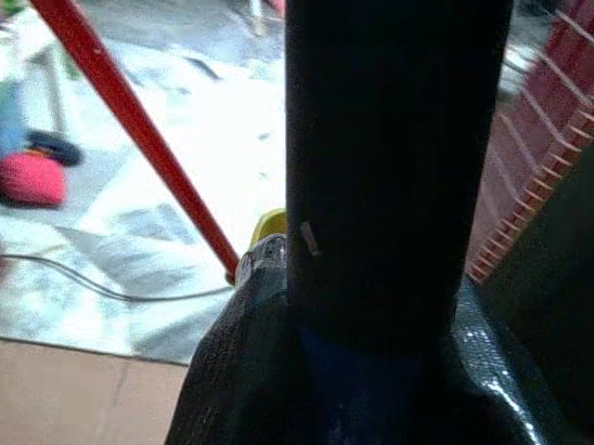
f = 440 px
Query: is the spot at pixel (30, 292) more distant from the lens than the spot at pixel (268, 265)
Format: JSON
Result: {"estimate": true}
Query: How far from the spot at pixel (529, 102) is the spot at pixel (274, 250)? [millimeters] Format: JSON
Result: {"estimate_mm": 622}
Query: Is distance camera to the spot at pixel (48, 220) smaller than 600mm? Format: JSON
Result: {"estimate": false}
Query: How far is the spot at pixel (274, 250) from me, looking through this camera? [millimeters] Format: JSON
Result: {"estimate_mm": 75}
